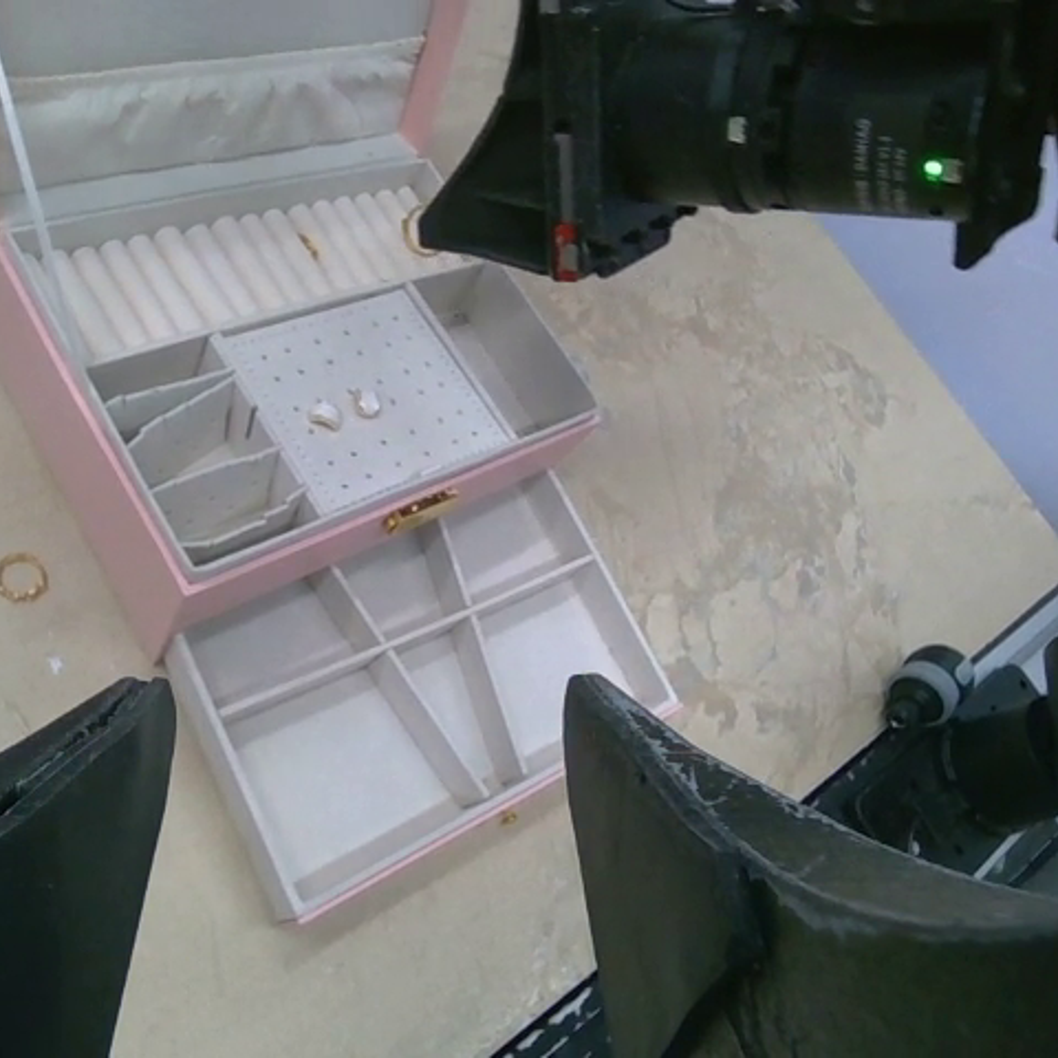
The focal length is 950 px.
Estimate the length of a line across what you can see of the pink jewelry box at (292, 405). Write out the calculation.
Actual size ≈ 24.1 cm
Edge pixels: (59, 482), (543, 324)
Size in pixels = √((543 − 59)² + (482 − 324)²) = 509 px
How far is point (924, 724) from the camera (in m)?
0.545
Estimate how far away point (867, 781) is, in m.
0.525
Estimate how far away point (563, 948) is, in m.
0.419
